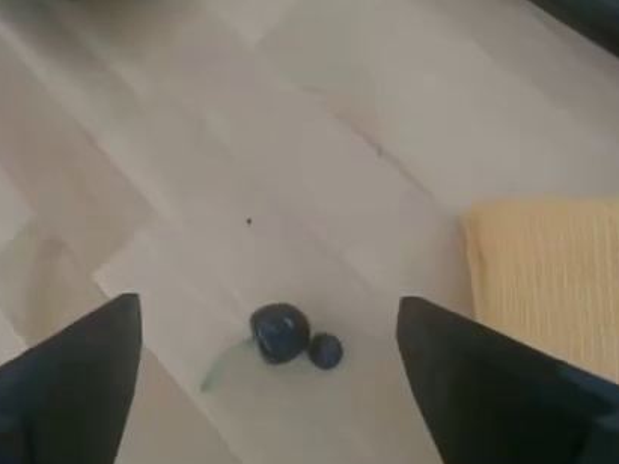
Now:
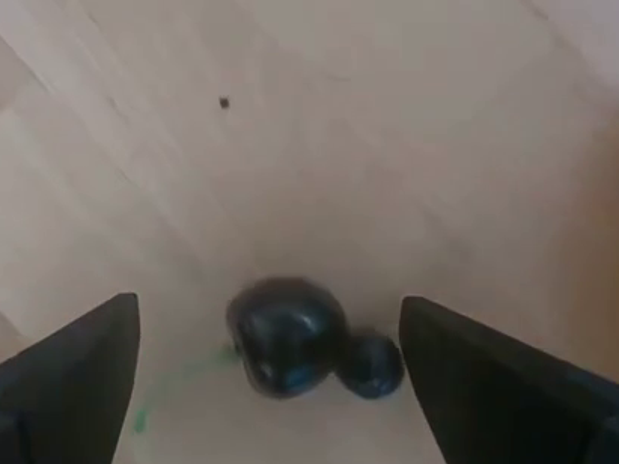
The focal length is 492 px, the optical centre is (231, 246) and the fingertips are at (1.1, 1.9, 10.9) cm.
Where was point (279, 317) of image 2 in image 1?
[273, 319]
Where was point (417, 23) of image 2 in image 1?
[341, 178]
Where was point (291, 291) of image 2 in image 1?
[280, 307]
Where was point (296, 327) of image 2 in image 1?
[282, 324]
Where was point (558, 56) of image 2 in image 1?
[414, 192]
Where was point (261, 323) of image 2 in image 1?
[264, 323]
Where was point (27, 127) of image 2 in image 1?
[150, 236]
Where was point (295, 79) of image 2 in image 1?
[282, 207]
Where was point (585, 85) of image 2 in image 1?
[429, 204]
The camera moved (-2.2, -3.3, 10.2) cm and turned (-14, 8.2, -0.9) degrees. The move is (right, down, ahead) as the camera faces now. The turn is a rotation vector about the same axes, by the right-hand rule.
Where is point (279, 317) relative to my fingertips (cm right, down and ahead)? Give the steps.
Match in image 1: (273, 319)
Lens distortion: small
Without the rotation = (273, 319) rotated by (14, -8.2, 0.9) degrees = (202, 198)
Shift in y = 198 − 317 = -119 px
Pixels from centre = 198 − 246 = -48 px
Depth = (focal length × move down − pixels from centre × move ahead) / shift = (492 × (-3.3) − (-48) × 10.2) / (-119) = (-1623.6 − (-489.6)) / (-119) = -1134 / (-119) = 9.5 cm
Right of the camera = (x − centre x) × depth / focal length = (279 − 231) × 9.5 / 492 = 0.9 cm
Down from the camera = (y − centre y) × depth / focal length = (317 − 246) × 9.5 / 492 = 1.4 cm
Offset = (right, down, depth) − fingertips = (0.9, 1.4, 9.5) − (1.1, 1.9, 10.9) = (-0.2, -0.5, -1.4) cm
If I closed now, would that point be between the fingertips? yes
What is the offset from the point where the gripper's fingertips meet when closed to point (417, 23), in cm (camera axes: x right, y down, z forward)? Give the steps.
Match in image 1: (341, 178)
Lens distortion: small
Without the rotation = (341, 178) rotated by (14, -8.2, 0.9) degrees = (275, 53)
Shift in x = 275 − 417 = -142 px
Pixels from centre = 275 − 231 = 44 px
Depth = (focal length × move right − pixels from centre × move ahead) / shift = (492 × (-2.2) − 44 × 10.2) / (-142) = (-1082.4 − 448.8) / (-142) = -1531.2 / (-142) = 10.8 cm
Right of the camera = (x − centre x) × depth / focal length = (417 − 231) × 10.8 / 492 = 4.1 cm
Down from the camera = (y − centre y) × depth / focal length = (23 − 246) × 10.8 / 492 = -4.9 cm
Offset = (right, down, depth) − fingertips = (4.1, -4.9, 10.8) − (1.1, 1.9, 10.9) = (3.0, -6.8, -0.1) cm
If I closed now, would that point be between the fingertips? no
